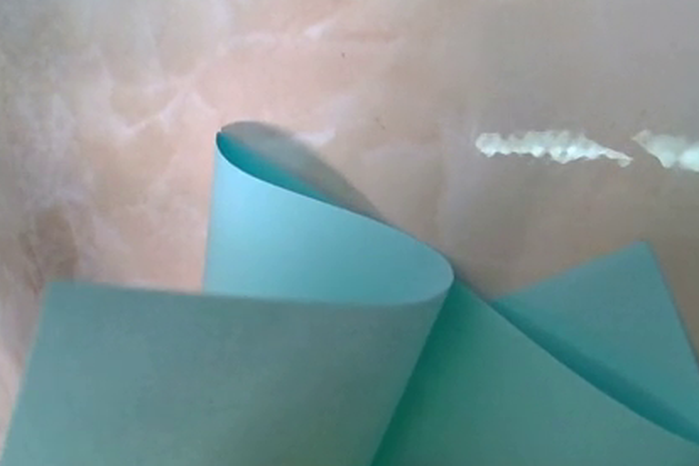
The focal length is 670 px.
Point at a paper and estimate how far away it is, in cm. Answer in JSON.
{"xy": [335, 380], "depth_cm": 6.4}
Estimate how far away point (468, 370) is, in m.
0.072
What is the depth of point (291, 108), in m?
0.088
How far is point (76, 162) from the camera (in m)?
0.140
